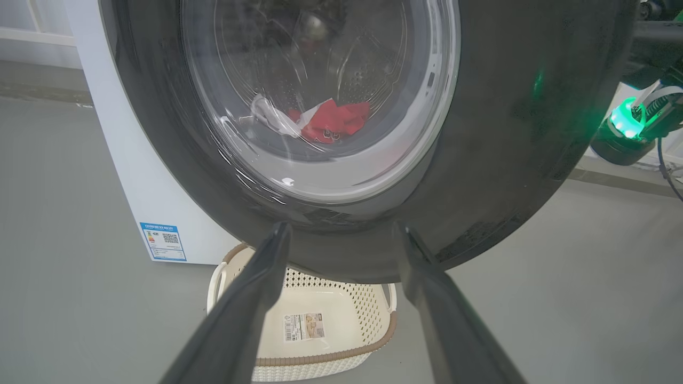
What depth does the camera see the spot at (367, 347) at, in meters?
I'd say 0.383 meters.
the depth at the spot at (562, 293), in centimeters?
Estimated at 74.8 centimeters.
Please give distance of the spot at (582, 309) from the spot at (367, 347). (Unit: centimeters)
Close to 72.4 centimeters.
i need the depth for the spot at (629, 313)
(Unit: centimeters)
The depth is 72.3 centimeters.
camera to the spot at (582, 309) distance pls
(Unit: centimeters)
Approximately 71.1 centimeters.
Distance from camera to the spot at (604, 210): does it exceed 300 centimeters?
No
